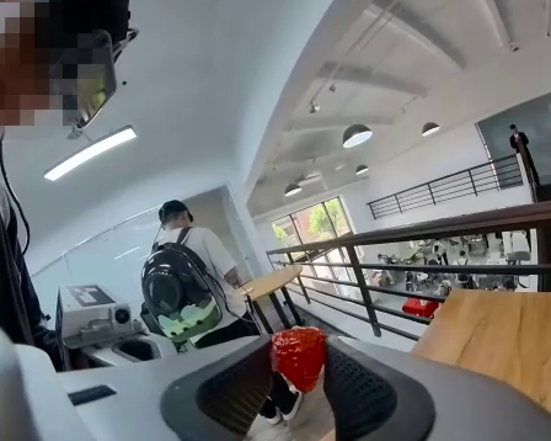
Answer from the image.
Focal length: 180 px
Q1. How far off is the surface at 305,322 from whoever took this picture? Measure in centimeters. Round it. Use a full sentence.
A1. Measured from the camera, the surface at 305,322 is 195 centimeters away.

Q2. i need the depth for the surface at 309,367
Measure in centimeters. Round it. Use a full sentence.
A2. From the lens, the surface at 309,367 is about 8 centimeters away.

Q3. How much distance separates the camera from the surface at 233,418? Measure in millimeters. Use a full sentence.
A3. The surface at 233,418 appears at a camera distance of 52 millimeters.

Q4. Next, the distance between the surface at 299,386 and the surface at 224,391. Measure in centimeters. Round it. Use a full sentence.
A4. In the real scene, the surface at 299,386 and the surface at 224,391 are separated by 5 centimeters, point to point.

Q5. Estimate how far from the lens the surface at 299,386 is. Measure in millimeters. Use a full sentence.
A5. The surface at 299,386 sits 81 millimeters from the camera.

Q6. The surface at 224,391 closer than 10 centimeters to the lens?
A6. Yes

